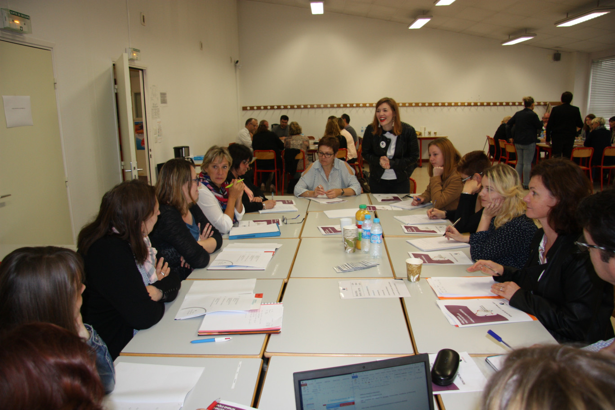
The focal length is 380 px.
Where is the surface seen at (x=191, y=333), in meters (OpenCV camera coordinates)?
(-0.46, 0.51, 1.49)

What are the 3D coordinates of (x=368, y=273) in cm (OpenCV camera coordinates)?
(33, 37, 204)

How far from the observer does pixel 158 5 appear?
17.5ft

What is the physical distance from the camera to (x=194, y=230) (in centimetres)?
258

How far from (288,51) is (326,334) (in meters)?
9.59

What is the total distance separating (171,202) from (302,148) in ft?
17.2

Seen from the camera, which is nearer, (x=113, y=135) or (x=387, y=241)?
(x=387, y=241)

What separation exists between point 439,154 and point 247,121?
5.87 m

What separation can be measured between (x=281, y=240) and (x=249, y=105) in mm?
8143

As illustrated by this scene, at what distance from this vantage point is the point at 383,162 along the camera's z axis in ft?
12.8

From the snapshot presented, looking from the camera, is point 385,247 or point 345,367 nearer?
point 345,367

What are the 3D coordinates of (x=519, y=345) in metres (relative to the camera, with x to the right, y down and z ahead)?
(0.77, 0.51, 1.38)

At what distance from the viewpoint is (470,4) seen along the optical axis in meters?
7.35

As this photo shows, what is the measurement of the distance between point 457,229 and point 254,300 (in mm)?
1754

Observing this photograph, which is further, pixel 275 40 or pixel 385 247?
pixel 275 40

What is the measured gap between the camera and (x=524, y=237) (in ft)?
6.97

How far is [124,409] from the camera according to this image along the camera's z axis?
110 centimetres

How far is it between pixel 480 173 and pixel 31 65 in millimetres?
3771

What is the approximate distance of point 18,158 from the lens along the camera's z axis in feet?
10.1

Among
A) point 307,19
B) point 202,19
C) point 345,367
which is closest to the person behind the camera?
point 345,367

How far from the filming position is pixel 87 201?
3.90 meters

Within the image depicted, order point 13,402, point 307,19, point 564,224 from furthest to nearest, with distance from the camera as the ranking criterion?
point 307,19 > point 564,224 > point 13,402

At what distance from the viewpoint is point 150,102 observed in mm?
5051
